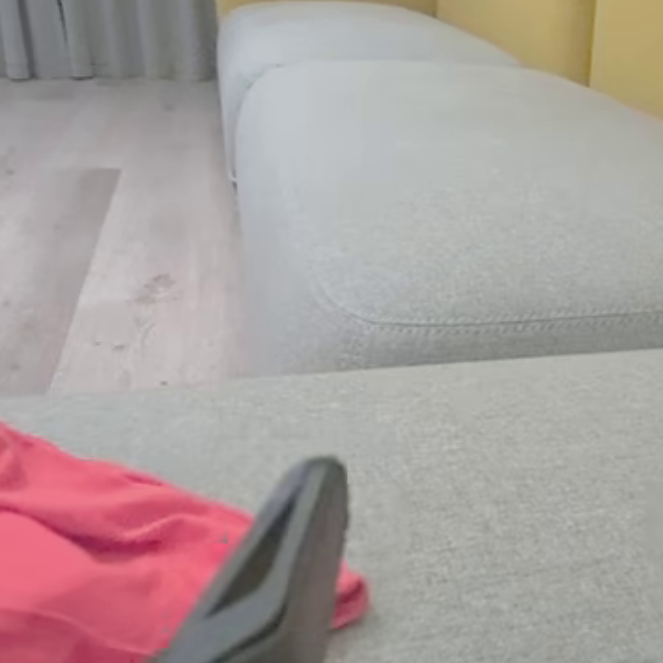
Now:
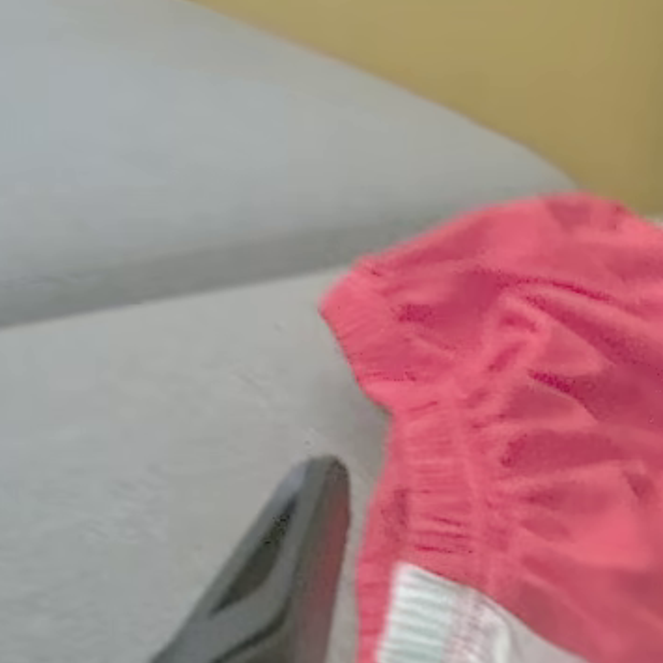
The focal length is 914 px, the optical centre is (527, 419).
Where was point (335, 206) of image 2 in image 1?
out of view
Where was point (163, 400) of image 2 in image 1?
[644, 433]
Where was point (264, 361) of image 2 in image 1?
out of view
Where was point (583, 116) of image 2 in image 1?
out of view
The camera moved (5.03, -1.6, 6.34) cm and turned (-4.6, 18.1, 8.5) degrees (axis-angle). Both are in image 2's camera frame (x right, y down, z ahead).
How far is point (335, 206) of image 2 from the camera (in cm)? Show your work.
Same point in image 1: out of view, so can't triangulate
Depth by eye: about 61.2 cm
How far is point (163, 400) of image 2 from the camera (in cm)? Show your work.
Same point in image 1: (644, 433)
Lens distortion: small
Corrected for the turn = (644, 433) rotated by (4.6, -18.1, -8.5) degrees = (349, 363)
Disparity in x = 349 - 163 = 186 px
Pixels from centre = 349 - 527 = -178 px
Depth = (focal length * move right - pixels from centre * move ahead) / disparity = (914 * 5.03 - (-178) * 6.34) / 186 = (4597.42 - (-1128.52)) / 186 = 5725.94 / 186 = 30.8 cm
